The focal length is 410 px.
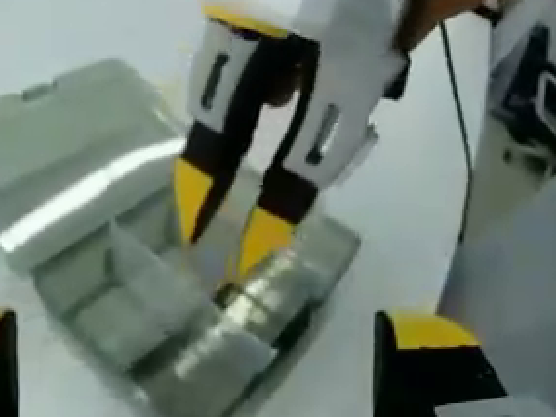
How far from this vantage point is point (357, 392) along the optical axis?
24.0cm

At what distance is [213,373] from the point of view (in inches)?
8.77

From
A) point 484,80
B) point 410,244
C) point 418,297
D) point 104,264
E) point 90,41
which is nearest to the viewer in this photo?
point 104,264

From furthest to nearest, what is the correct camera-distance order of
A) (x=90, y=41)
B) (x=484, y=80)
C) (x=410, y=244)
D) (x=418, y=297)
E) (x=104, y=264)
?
(x=484, y=80) > (x=90, y=41) > (x=410, y=244) > (x=418, y=297) > (x=104, y=264)

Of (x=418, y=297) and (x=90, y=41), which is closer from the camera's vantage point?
(x=418, y=297)

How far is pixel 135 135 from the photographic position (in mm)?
279

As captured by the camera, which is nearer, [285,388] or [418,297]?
[285,388]

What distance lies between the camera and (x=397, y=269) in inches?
12.76

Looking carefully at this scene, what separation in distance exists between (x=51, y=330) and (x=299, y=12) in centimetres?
21.4

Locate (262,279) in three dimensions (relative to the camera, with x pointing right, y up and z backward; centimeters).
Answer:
(-0.9, -4.6, -26.6)

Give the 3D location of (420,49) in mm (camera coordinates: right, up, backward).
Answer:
(312, 314, -791)

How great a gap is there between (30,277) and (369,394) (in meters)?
0.209

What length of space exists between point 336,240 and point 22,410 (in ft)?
0.694

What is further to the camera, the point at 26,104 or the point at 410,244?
the point at 410,244

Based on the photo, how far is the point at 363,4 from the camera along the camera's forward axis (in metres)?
0.096

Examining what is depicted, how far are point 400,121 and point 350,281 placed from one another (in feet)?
0.934

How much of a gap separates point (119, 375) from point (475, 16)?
5.709 ft

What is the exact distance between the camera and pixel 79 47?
444 millimetres

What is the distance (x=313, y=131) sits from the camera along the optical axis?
6.44 inches

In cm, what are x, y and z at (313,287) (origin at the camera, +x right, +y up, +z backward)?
(2.0, -4.4, -22.9)

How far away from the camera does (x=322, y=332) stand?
0.265 metres

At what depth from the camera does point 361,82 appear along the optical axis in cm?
14.7

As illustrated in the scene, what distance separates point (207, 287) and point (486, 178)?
2.236 m
